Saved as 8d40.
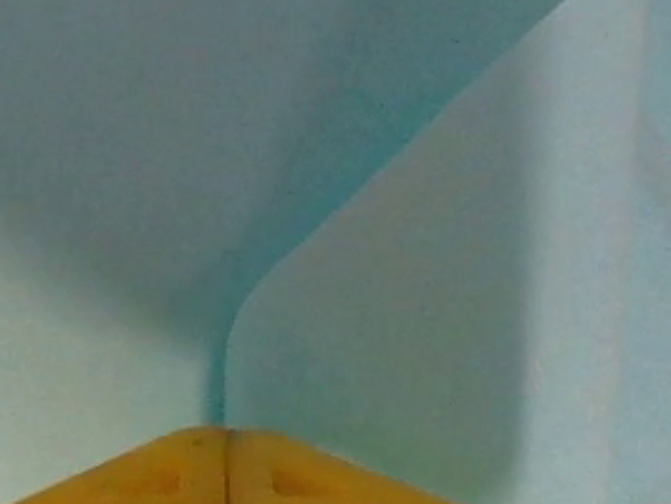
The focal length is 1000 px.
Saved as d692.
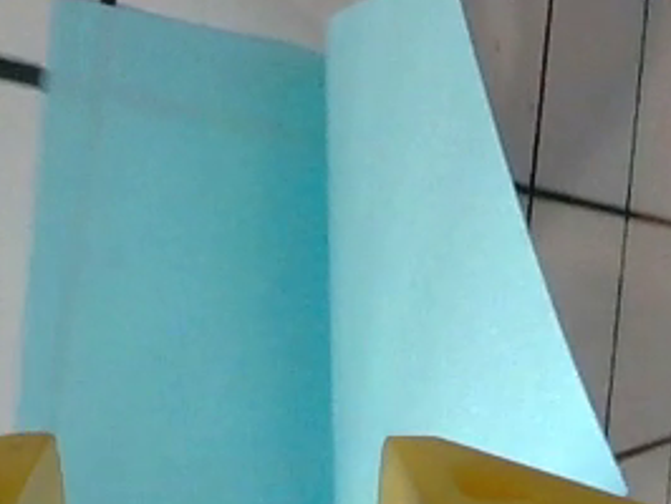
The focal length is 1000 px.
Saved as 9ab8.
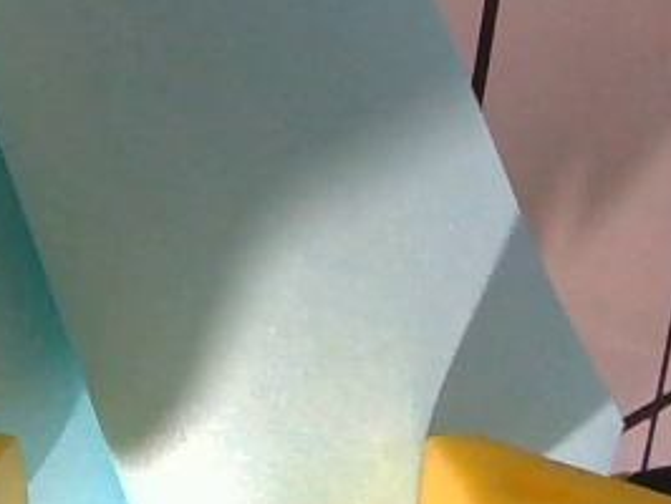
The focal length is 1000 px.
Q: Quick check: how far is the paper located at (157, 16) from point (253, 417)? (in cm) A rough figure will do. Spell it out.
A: Four centimetres.
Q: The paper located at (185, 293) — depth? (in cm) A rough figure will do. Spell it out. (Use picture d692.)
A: Twenty centimetres.
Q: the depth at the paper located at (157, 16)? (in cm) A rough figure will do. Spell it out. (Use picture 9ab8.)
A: Seven centimetres.
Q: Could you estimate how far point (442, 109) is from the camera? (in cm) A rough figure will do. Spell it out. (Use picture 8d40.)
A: Eleven centimetres.
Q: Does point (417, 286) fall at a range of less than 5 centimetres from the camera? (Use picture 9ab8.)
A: No.
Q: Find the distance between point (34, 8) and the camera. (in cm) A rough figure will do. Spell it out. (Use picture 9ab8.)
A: Seven centimetres.
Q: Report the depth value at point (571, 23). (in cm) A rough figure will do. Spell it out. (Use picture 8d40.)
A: Eleven centimetres.
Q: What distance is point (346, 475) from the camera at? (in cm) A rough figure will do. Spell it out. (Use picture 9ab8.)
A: Nine centimetres.
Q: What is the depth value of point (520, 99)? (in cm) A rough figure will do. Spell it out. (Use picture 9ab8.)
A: Sixteen centimetres.
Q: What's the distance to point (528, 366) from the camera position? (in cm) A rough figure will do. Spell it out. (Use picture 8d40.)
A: Eleven centimetres.
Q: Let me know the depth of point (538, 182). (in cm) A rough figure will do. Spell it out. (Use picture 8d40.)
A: Eleven centimetres.
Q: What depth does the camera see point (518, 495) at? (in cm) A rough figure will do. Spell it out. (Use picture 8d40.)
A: Eleven centimetres.
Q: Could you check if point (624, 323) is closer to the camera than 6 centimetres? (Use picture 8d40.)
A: No.
